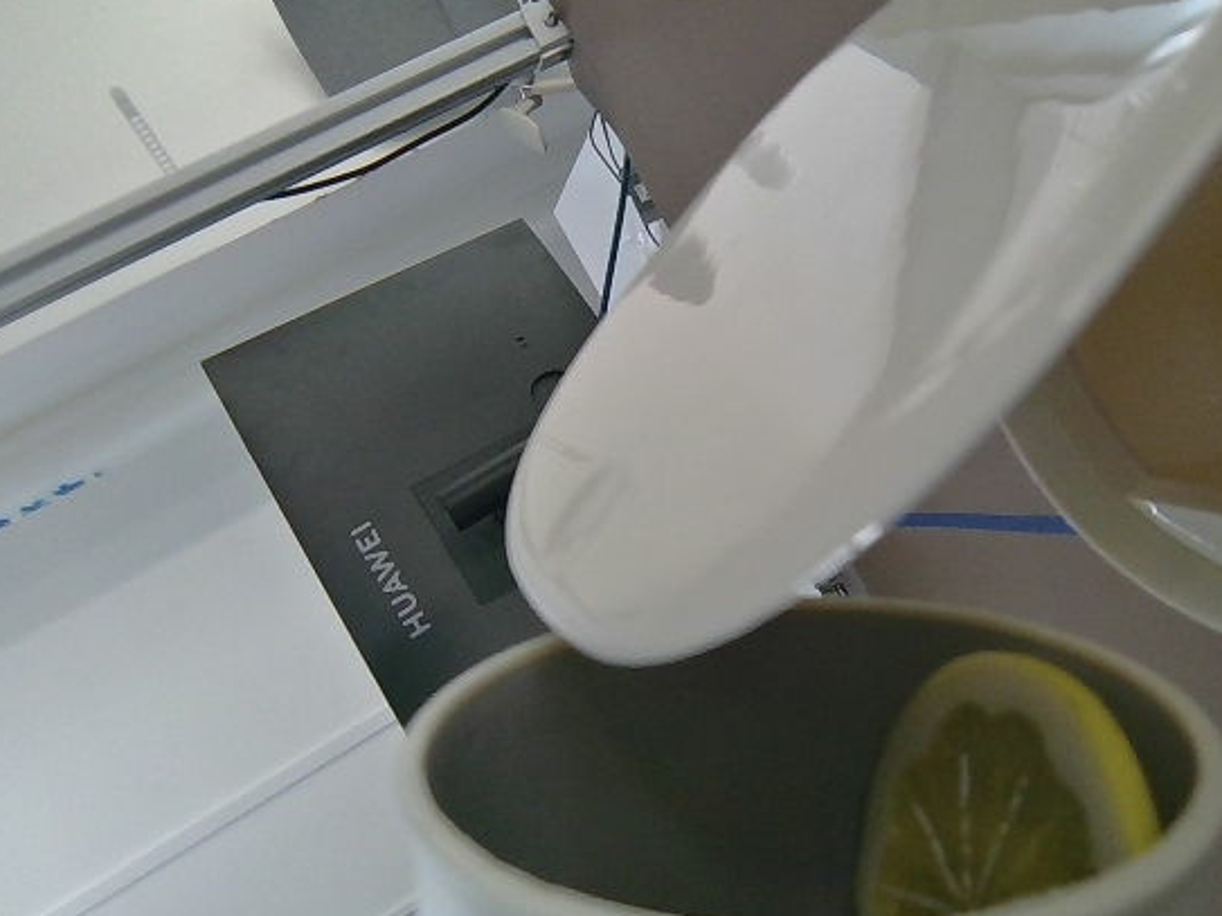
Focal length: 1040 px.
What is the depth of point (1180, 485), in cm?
20.2
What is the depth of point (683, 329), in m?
0.140
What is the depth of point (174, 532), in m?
2.429
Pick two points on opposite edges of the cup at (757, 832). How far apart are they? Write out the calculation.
Actual size: about 7.2 cm
Endpoints: (412, 832), (1220, 832)
Apparent size = 1220 - 412 = 808 px
